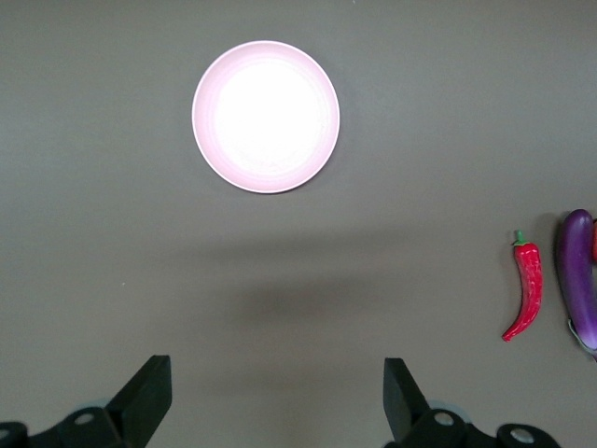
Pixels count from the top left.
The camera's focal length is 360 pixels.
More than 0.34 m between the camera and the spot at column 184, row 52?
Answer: yes
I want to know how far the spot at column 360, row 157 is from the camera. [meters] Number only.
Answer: 0.514
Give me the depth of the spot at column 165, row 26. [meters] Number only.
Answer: 0.485
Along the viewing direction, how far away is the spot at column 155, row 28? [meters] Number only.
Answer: 0.486
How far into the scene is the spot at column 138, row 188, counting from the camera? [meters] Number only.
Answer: 0.519
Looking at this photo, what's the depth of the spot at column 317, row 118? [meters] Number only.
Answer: 0.494
